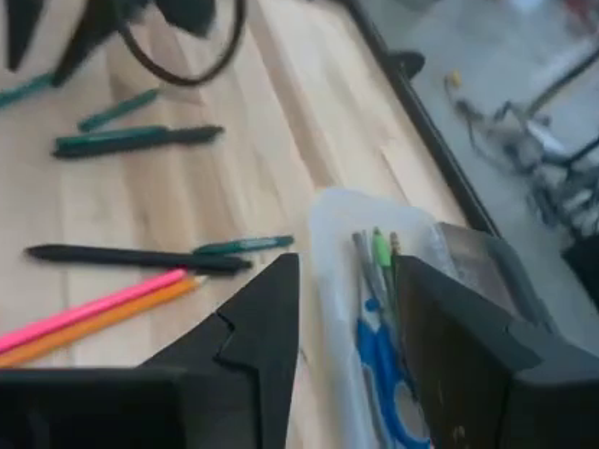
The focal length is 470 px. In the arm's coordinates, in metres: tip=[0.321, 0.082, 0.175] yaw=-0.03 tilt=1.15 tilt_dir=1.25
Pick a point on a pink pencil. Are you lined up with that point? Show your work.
Pink pencil: at (0, 345)
Spot straight below the gripper: (115, 443)
Offset right in the picture ≈ -0.066 m
Offset up in the picture ≈ 0.035 m
Picture right, in the arm's axes = (cos(yaw), sin(yaw)) = (cos(-0.03), sin(-0.03)) = (1.000, -0.030)
Picture up, in the arm's axes = (-sin(yaw), cos(yaw)) = (0.030, 1.000)
Move = offset right · picture right + offset up · picture up = -0.066 · (1.000, -0.030) + 0.035 · (0.030, 1.000) = (-0.065, 0.037) m
Target = tip + move = (0.321, 0.082) + (-0.065, 0.037) = (0.256, 0.119) m
Length of the move = √((-0.065)² + 0.037²) = 0.075 m
Lined up (within 0.02 m)? 0.075 ≥ 0.02, so no
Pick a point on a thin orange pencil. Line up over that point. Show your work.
Thin orange pencil: at (32, 350)
Spot straight below the gripper: (115, 443)
Offset right in the picture ≈ -0.052 m
Offset up in the picture ≈ 0.036 m
Picture right, in the arm's axes = (cos(yaw), sin(yaw)) = (cos(-0.03), sin(-0.03)) = (1.000, -0.030)
Picture up, in the arm's axes = (-sin(yaw), cos(yaw)) = (0.030, 1.000)
Move = offset right · picture right + offset up · picture up = -0.052 · (1.000, -0.030) + 0.036 · (0.030, 1.000) = (-0.051, 0.038) m
Target = tip + move = (0.321, 0.082) + (-0.051, 0.038) = (0.270, 0.120) m
Length of the move = √((-0.051)² + 0.038²) = 0.064 m
Lined up to begin with (within 0.02 m)? 0.064 ≥ 0.02, so no
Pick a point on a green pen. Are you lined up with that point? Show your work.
Green pen: at (253, 244)
Spot straight below the gripper: (115, 443)
Offset right in the picture ≈ 0.067 m
Offset up in the picture ≈ 0.145 m
Picture right, in the arm's axes = (cos(yaw), sin(yaw)) = (cos(-0.03), sin(-0.03)) = (1.000, -0.030)
Picture up, in the arm's axes = (-sin(yaw), cos(yaw)) = (0.030, 1.000)
Move = offset right · picture right + offset up · picture up = 0.067 · (1.000, -0.030) + 0.145 · (0.030, 1.000) = (0.071, 0.143) m
Target = tip + move = (0.321, 0.082) + (0.071, 0.143) = (0.392, 0.225) m
Length of the move = √(0.071² + 0.143²) = 0.160 m
Lined up (within 0.02 m)? 0.160 ≥ 0.02, so no
